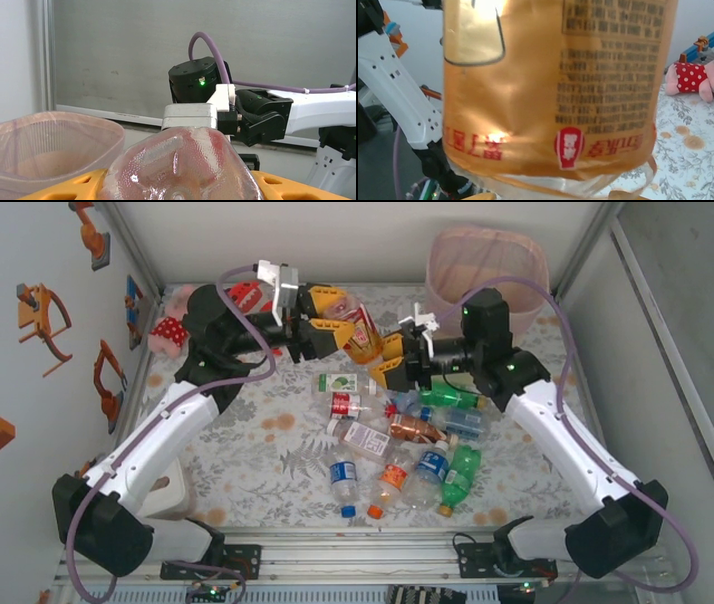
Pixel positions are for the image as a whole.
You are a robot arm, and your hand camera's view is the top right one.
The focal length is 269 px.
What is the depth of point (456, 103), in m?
0.061
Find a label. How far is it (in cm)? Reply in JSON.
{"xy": [557, 47], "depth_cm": 5.2}
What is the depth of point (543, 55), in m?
0.053
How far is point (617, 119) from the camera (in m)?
0.063
